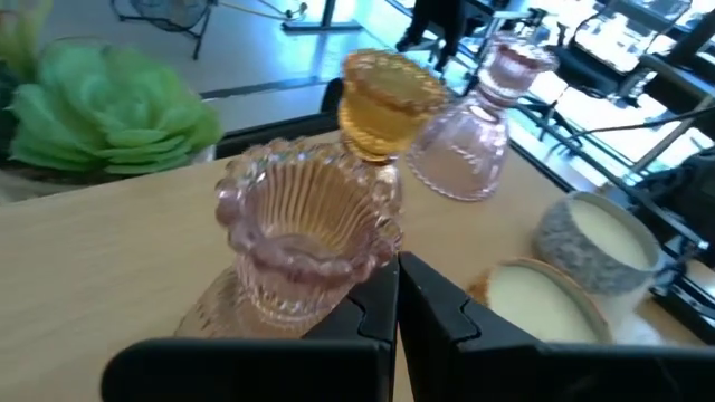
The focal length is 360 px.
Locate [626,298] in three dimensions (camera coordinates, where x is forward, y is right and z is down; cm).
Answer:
(21.7, 16.1, 5.7)

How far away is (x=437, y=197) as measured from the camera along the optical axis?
0.763ft

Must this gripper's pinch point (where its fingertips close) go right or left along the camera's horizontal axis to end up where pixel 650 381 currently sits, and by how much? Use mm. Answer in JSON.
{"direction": "right", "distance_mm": 18}

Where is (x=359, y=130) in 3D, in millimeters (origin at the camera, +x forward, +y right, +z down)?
(131, -1, -27)

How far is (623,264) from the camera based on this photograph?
0.184m

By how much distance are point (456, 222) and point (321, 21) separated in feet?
9.825

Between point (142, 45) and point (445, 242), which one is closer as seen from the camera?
point (445, 242)

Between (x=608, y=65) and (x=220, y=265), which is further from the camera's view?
(x=608, y=65)

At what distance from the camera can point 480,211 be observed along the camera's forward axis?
0.236 m

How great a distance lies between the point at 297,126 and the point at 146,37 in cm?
204.3

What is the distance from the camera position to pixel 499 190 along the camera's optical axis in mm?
261

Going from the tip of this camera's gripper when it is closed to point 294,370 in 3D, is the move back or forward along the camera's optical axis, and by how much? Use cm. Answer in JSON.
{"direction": "back", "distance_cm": 7.4}

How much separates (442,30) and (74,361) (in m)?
2.856

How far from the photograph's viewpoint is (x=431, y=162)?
0.777 feet

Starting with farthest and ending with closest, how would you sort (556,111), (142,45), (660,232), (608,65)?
(556,111), (608,65), (142,45), (660,232)

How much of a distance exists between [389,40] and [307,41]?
2.480 feet

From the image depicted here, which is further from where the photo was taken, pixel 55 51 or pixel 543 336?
pixel 55 51

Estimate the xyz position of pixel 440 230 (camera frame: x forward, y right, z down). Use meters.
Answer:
(0.213, 0.047, 0.015)

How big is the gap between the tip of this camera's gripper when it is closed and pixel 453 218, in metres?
0.123

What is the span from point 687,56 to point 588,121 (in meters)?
2.184

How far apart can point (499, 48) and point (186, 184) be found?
0.181m

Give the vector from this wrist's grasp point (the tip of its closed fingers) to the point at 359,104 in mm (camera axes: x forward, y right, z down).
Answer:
(14, -11, -53)

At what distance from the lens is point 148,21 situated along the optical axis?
2048mm

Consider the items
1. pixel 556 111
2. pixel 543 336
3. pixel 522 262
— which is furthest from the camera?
pixel 556 111

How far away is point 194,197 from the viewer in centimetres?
17.5

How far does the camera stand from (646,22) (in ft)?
7.892

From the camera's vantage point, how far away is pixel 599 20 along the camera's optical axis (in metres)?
2.605
